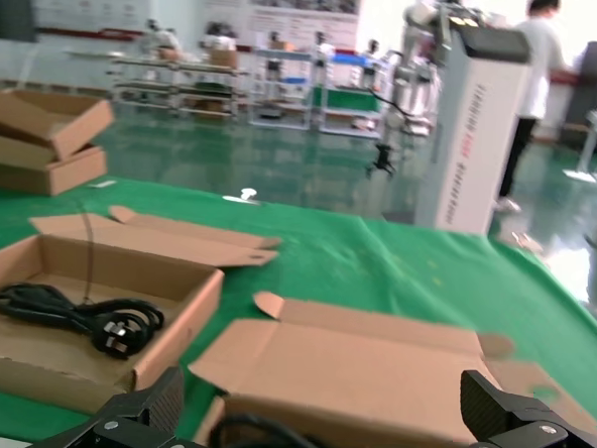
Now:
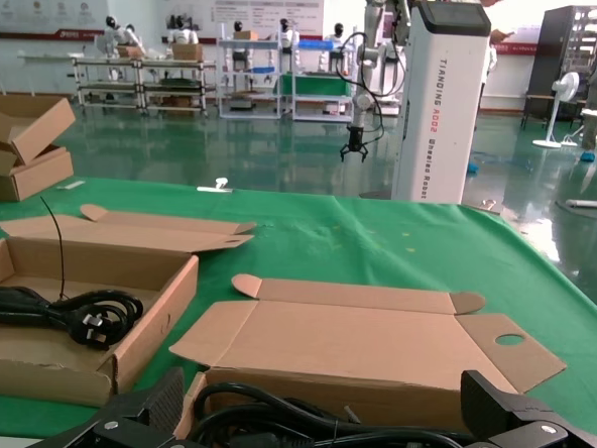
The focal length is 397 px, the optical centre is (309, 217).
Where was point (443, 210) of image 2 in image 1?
[473, 242]
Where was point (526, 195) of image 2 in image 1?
[553, 227]
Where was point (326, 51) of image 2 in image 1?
[358, 67]
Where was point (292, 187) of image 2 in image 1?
[314, 198]
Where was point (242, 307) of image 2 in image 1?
[263, 327]
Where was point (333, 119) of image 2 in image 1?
[360, 134]
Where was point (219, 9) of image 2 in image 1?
[257, 18]
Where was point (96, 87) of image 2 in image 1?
[132, 85]
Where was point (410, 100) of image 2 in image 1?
[443, 124]
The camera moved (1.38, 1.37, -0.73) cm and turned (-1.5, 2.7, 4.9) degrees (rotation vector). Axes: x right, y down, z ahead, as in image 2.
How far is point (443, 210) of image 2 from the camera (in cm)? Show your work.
Same point in image 1: (473, 242)
Lens distortion: small
Corrected for the turn = (473, 242) rotated by (1.5, -2.7, -4.9) degrees = (452, 218)
Shift in x = 452 - 443 = 9 px, too small to triangulate
Depth ≈ 73.5 cm
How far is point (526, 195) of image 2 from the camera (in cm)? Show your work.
Same point in image 1: (553, 227)
Lens distortion: small
Corrected for the turn = (553, 227) rotated by (1.5, -2.7, -4.9) degrees = (528, 197)
Shift in x = 528 - 526 = 2 px, too small to triangulate
Depth ≈ 297.3 cm
